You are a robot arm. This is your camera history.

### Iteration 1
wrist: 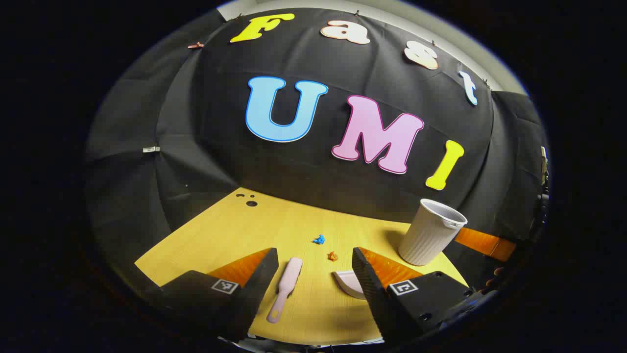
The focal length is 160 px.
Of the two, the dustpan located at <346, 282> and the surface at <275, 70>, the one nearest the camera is the dustpan located at <346, 282>.
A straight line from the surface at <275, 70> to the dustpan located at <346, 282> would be 0.97 meters long.

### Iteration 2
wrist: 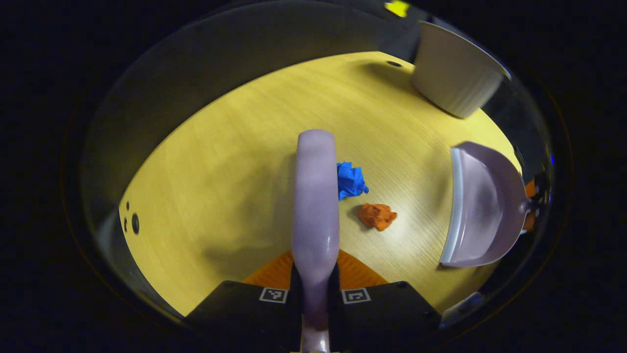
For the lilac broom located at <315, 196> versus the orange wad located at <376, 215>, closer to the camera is the lilac broom.
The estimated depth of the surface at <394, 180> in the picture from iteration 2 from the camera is 0.18 meters.

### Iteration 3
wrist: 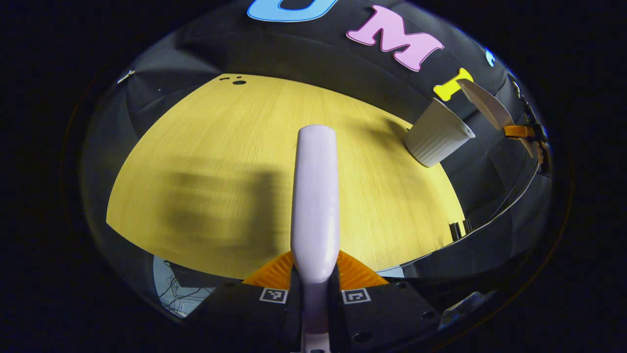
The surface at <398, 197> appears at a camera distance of 0.37 meters.
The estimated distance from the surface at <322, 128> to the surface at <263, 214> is 0.18 meters.
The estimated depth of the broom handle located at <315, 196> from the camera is 0.12 meters.
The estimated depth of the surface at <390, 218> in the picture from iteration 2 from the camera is 0.15 meters.
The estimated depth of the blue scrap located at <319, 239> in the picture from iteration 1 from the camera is 0.58 meters.
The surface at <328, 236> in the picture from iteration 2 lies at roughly 0.11 meters from the camera.
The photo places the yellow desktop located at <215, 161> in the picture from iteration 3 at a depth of 0.26 meters.
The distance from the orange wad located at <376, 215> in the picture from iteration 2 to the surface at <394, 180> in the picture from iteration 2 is 0.06 meters.
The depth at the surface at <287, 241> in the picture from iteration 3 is 0.23 meters.
